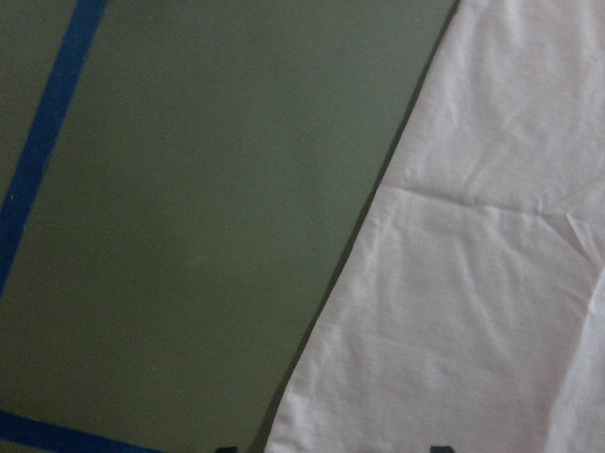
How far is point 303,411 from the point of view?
0.572 ft

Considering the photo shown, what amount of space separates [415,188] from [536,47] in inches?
3.23

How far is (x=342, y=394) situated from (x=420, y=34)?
151 mm

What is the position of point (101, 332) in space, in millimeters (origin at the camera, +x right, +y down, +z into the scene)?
(-76, 39, 165)

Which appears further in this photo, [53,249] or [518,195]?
[518,195]

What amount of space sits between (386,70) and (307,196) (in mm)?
61

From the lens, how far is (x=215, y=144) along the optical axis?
17.1cm

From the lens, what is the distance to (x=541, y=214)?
0.614 ft

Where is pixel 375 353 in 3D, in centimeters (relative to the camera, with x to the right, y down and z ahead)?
(2.9, 5.0, 17.8)

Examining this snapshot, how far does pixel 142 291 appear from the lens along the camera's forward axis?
16.7 centimetres

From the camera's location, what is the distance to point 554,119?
189 millimetres

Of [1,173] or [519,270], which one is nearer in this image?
[1,173]

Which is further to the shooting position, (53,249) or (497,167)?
(497,167)

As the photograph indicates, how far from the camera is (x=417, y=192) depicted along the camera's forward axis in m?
0.180

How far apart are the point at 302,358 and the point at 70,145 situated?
12.0 cm

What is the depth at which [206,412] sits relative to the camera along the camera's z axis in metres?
0.170

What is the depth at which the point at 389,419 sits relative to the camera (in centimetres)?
17.8

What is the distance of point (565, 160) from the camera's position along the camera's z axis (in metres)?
0.189

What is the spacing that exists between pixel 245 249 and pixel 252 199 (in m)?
0.020

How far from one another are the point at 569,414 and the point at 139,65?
8.98 inches

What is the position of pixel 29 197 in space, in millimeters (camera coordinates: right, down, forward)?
(-101, -12, 162)
